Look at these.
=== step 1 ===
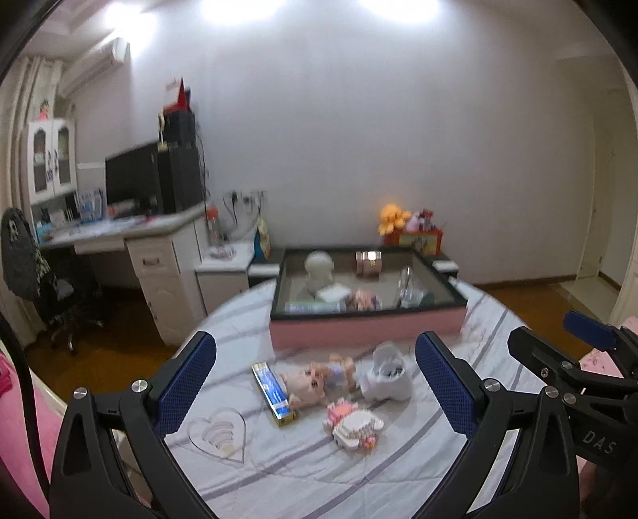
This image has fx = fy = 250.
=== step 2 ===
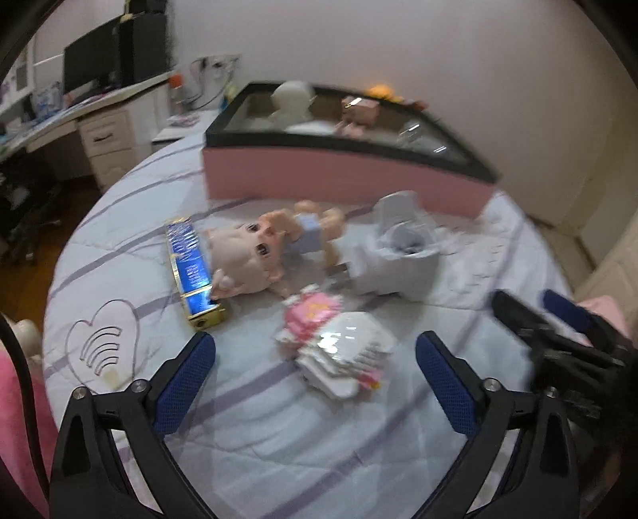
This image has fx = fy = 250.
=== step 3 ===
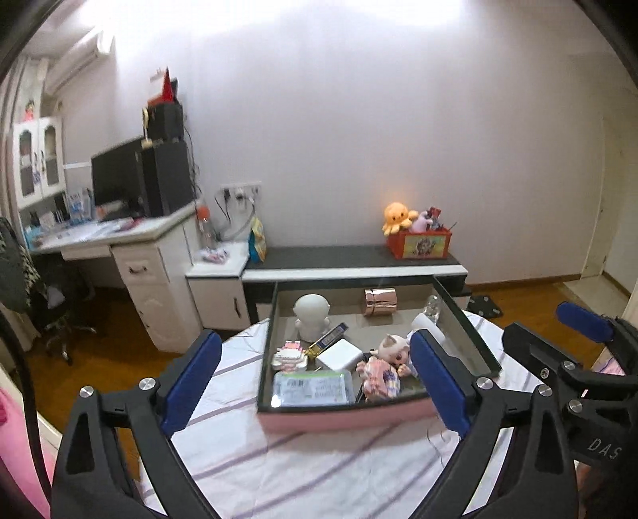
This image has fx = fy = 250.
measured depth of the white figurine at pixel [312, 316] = 31.5 cm
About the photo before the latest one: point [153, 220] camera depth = 15.4 cm
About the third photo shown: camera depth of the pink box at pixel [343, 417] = 20.2 cm
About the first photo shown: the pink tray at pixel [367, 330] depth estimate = 29.6 cm
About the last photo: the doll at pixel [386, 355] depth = 26.3 cm
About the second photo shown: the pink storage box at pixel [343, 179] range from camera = 18.3 cm
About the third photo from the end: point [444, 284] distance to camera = 35.6 cm
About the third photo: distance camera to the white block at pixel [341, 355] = 28.6 cm
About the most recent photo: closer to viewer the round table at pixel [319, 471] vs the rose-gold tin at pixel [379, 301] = The round table
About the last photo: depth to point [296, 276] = 111.6 cm
